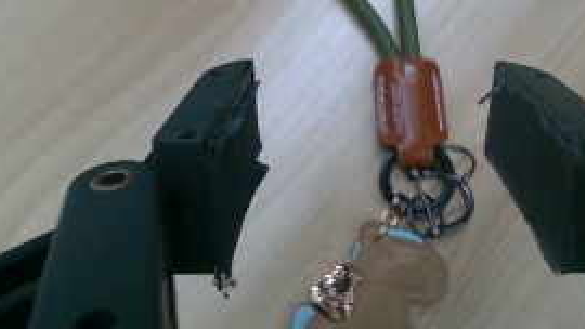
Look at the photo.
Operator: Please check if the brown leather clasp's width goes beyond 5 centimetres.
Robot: No.
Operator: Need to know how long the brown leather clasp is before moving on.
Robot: 4.0 centimetres.
